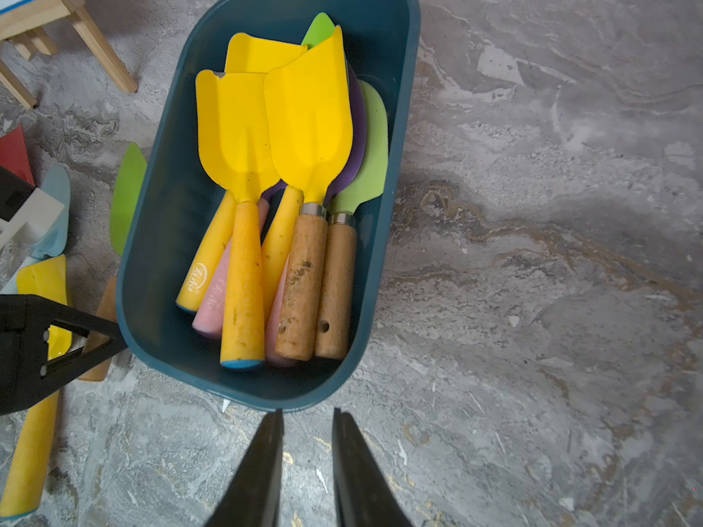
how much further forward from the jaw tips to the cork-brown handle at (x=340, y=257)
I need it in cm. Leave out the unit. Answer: 10.2
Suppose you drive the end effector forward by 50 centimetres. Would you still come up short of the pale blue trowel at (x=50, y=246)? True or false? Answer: false
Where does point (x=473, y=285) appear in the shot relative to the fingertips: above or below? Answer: above
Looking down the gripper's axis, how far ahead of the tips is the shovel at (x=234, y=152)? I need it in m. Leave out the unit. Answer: 0.163
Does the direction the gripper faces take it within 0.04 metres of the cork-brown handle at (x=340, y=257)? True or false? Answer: true
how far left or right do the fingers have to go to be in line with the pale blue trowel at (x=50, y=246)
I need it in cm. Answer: 27.6 left
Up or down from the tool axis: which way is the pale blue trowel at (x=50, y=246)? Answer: down
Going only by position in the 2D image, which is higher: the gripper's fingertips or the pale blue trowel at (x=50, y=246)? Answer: the pale blue trowel at (x=50, y=246)
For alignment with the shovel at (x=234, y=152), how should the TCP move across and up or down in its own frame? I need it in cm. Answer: 5.7 left and 5.7 up
